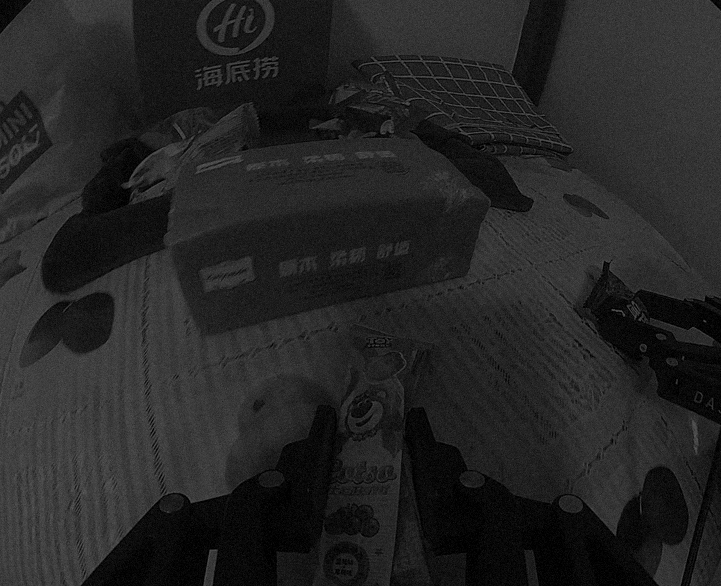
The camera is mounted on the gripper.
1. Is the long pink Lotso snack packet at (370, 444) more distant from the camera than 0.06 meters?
yes
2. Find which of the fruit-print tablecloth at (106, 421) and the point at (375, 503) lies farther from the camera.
Looks like the fruit-print tablecloth at (106, 421).
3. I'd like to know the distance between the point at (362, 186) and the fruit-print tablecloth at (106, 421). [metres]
~0.158 meters
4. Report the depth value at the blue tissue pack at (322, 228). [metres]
The depth is 0.137 meters.
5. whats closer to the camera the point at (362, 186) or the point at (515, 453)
It's the point at (515, 453).
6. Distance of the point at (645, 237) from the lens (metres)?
Looks like 0.298 meters.
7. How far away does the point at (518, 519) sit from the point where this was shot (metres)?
It's about 0.054 meters away.
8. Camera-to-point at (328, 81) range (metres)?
Close to 0.445 meters.
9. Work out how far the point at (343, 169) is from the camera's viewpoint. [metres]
I'd estimate 0.152 meters.
